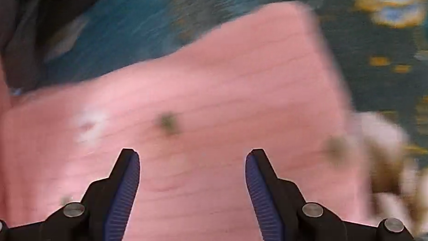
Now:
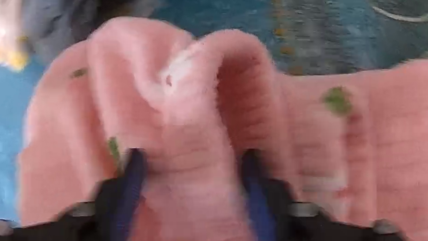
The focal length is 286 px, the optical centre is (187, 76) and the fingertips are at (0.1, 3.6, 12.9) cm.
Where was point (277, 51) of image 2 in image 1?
[177, 39]
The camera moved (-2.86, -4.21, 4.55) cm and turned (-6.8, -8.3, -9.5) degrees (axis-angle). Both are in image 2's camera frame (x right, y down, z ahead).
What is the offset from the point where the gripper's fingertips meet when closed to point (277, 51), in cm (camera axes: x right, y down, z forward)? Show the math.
Same point in image 1: (177, 39)
Lens distortion: small
With the camera's turn undone = (177, 39) rotated by (6.8, 8.3, 9.5) degrees = (228, 6)
Disparity in x = 228 − 277 = -49 px
Pixels from centre = 228 − 187 = 41 px
Depth = (focal length × move right − pixels from centre × move ahead) ÷ disparity = (286 × (-2.86) − 41 × 4.55) ÷ (-49) = (-817.96 − 186.55) ÷ (-49) = -1004.51 ÷ (-49) = 20.5 cm
Right of the camera ≈ 6.7 cm
Down from the camera ≈ -1.9 cm
From the fingertips = (right, down, depth) − fingertips = (6.7, -1.9, 20.5) − (0.1, 3.6, 12.9) = (6.6, -5.5, 7.6) cm
Would the fingertips close on that exact spot? no
